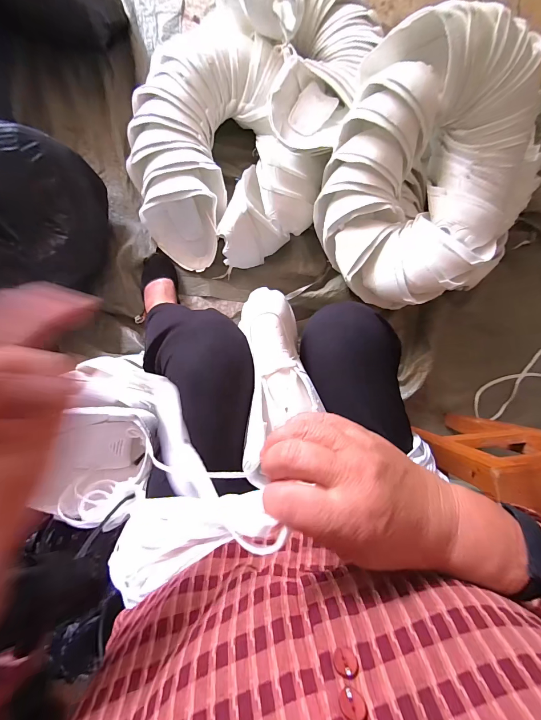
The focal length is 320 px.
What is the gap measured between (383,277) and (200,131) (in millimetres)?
538

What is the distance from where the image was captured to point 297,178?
738mm

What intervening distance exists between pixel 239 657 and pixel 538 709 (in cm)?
14.8

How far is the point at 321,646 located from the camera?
18.5cm

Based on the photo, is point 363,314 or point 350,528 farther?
point 363,314

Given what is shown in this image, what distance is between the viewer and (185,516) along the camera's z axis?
1.380 feet

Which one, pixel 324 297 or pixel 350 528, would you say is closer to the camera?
pixel 350 528

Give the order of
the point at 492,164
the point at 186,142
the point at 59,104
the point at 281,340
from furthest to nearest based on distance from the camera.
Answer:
the point at 59,104 → the point at 186,142 → the point at 492,164 → the point at 281,340

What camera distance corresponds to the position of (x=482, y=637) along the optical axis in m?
0.19

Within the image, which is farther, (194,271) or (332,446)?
(194,271)

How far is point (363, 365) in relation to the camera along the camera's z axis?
1.283 ft

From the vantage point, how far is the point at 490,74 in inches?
21.92

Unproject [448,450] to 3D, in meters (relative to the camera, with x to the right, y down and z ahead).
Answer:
(0.301, 0.150, 0.547)

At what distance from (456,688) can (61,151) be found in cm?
94.8

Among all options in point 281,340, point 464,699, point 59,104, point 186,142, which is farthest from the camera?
point 59,104

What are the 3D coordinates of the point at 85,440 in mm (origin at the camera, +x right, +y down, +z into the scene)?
(-278, 119, 490)

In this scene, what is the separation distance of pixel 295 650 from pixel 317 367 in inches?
10.36

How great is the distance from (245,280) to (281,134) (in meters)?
0.34

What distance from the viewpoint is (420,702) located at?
0.534 feet

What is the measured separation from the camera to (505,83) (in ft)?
1.82

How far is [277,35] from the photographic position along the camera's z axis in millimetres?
659

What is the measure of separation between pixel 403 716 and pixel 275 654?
0.07 metres

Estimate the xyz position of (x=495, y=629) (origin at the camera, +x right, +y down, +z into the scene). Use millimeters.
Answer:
(128, 153, 190)
